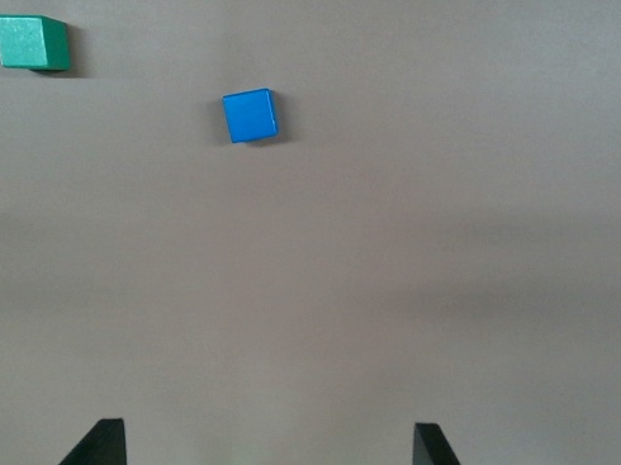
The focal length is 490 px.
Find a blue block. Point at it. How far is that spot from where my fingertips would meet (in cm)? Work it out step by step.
Where the fingertips would meet: pixel (275, 433), depth ≈ 16.4 cm
Blue block: pixel (249, 110), depth ≈ 51.6 cm
Ahead = object depth - fingertip depth = 51.6 - 16.4 = 35.2 cm
Right of the fingertips ≈ -5.1 cm
Down from the fingertips ≈ -21.2 cm
Distance = sqrt(ahead^2 + right^2 + down^2) = sqrt(35.2^2 + (-5.1)^2 + (-21.2)^2) = 41.4 cm
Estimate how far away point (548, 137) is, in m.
0.570
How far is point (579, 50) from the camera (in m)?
0.542
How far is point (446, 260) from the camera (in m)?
0.616
